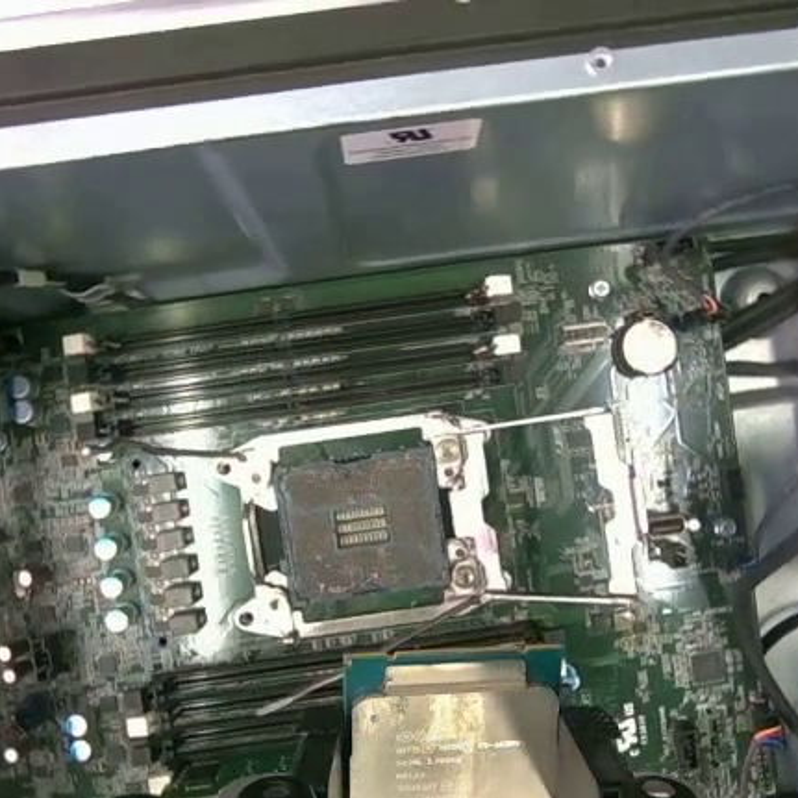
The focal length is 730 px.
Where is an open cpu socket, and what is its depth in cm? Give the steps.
Pixel: (360, 528)
Opposite edges: (249, 542), (482, 509)
Apparent size = sqrt((482 - 249)^2 + (542 - 509)^2) = 235 px
Real size ≈ 8.7 cm
Depth = focal length * real size / apparent size = 730 * 8.7 / 235 = 27.0 cm
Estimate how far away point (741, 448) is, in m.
0.290
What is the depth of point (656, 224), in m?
0.262
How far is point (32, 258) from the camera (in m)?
0.211
